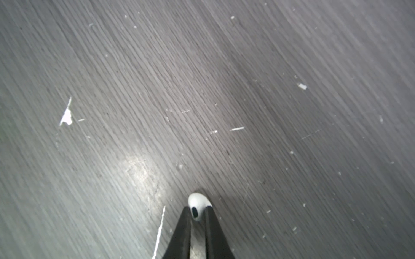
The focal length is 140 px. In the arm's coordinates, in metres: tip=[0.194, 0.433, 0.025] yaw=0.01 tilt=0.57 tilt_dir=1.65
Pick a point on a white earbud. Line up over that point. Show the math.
White earbud: pixel (197, 202)
Going straight down, the gripper lands at: (196, 209)
Error right in the image ≈ 0.000 m
Error up in the image ≈ 0.005 m
Image right, in the arm's axes = (cos(yaw), sin(yaw)) = (cos(0.01), sin(0.01)) = (1.000, 0.010)
Image up, in the arm's axes = (-sin(yaw), cos(yaw)) = (-0.010, 1.000)
Move = error right × image right + error up × image up = 0.000 × (1.000, 0.010) + 0.005 × (-0.010, 1.000) = (0.000, 0.005) m
Target = tip + move = (0.194, 0.433) + (0.000, 0.005) = (0.194, 0.438) m
Length of the move = √(0.000² + 0.005²) = 0.005 m
Lined up already (within 0.02 m)? 0.005 < 0.02, so yes
